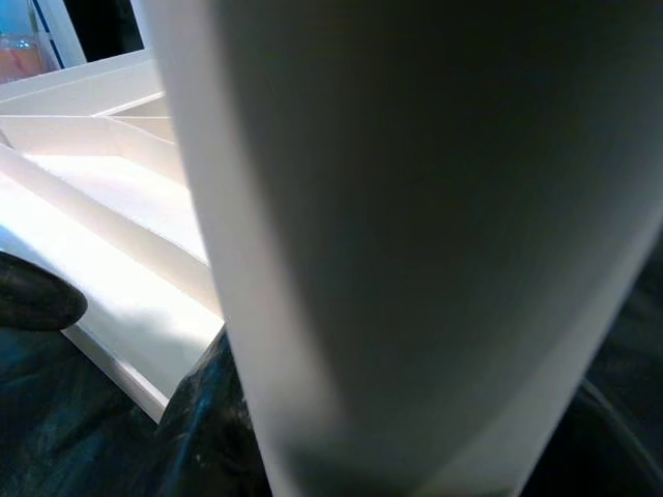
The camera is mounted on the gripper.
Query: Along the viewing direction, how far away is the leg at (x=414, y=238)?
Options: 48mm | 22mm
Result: 48mm
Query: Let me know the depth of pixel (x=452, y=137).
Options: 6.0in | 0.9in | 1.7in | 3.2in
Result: 1.7in
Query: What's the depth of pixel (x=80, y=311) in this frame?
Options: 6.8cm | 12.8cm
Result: 12.8cm
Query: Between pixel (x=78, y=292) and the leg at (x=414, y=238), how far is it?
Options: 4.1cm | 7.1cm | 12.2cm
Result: 12.2cm
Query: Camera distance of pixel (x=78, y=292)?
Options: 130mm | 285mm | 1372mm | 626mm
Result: 130mm
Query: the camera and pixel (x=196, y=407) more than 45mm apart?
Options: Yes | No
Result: Yes
